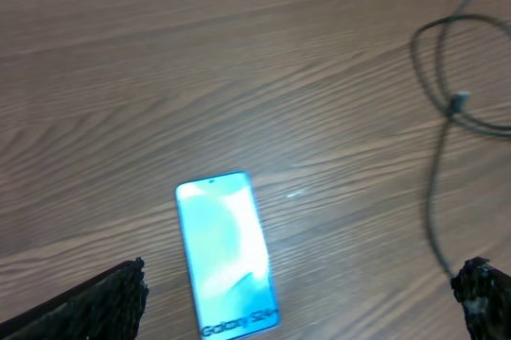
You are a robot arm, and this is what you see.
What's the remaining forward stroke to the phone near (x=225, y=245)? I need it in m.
About 0.171 metres along the axis.
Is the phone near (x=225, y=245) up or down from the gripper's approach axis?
It's down in the gripper's frame.
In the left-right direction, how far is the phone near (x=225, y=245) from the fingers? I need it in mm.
About 66 millimetres to the left.
